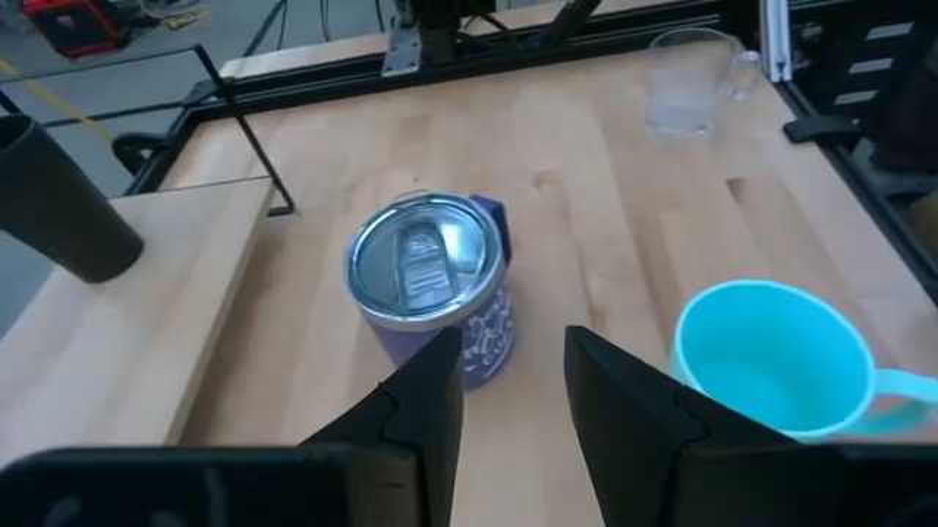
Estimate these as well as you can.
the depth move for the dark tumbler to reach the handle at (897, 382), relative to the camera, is closer
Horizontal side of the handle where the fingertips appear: left
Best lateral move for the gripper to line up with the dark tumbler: left.
